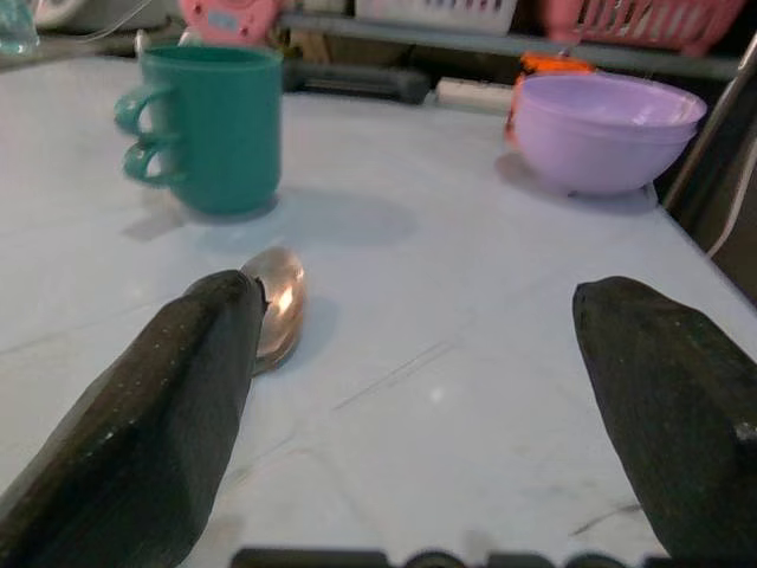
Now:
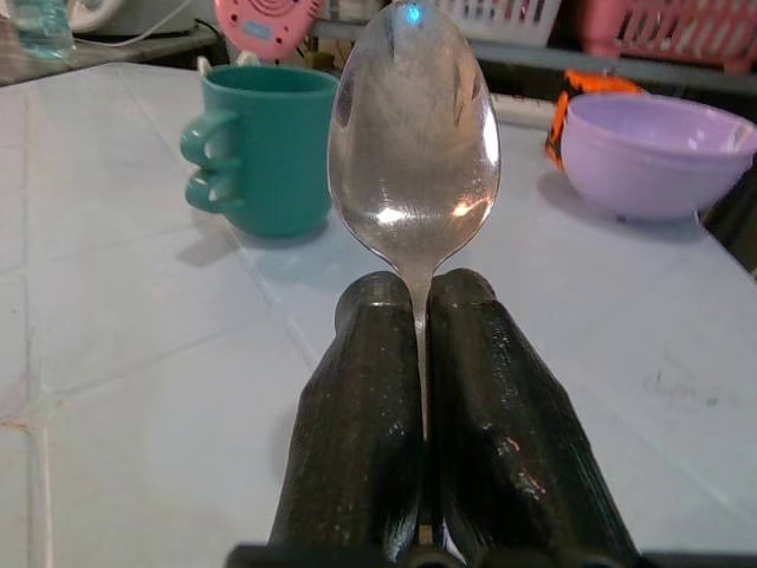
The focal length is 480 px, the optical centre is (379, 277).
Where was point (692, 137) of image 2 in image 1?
[641, 112]
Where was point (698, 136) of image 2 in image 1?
[646, 111]
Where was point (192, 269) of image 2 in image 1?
[134, 242]
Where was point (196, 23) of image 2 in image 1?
[169, 20]
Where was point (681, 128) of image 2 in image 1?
[630, 103]
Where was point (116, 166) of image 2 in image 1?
[70, 151]
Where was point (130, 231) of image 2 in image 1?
[76, 209]
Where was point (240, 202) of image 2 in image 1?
[183, 177]
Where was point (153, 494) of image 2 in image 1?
hidden
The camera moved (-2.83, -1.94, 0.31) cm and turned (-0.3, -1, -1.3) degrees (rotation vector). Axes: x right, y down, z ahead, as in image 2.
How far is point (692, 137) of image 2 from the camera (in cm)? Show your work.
In image 1: (641, 112)
Lens distortion: small
Corrected for the turn = (641, 112) rotated by (0.3, 1, 1.3) degrees = (656, 114)
Shift in x = 656 − 692 = -36 px
Pixels from centre = 656 − 379 = 277 px
Depth = (focal length × move right − pixels from centre × move ahead) / shift = (480 × (-2.83) − 277 × 0.31) / (-36) = (-1358.4 − 85.87) / (-36) = -1444.27 / (-36) = 40.1 cm
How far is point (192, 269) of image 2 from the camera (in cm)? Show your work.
In image 1: (134, 242)
Lens distortion: small
Corrected for the turn = (134, 242) rotated by (0.3, 1, 1.3) degrees = (145, 234)
Shift in x = 145 − 192 = -47 px
Pixels from centre = 145 − 379 = -234 px
Depth = (focal length × move right − pixels from centre × move ahead) / shift = (480 × (-2.83) − (-234) × 0.31) / (-47) = (-1358.4 − (-72.54)) / (-47) = -1285.86 / (-47) = 27.4 cm
